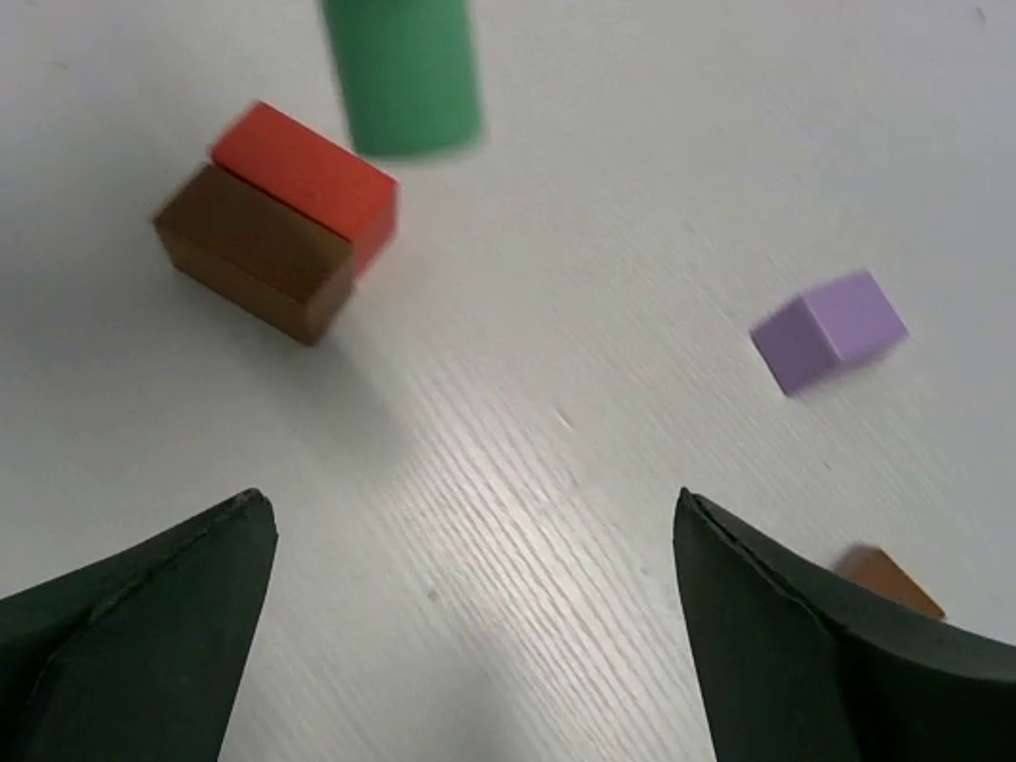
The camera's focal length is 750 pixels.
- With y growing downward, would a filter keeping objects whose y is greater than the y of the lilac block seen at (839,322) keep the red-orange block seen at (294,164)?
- no
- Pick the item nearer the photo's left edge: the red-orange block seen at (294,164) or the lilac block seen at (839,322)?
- the red-orange block
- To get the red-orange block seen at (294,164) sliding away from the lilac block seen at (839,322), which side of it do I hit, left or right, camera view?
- right
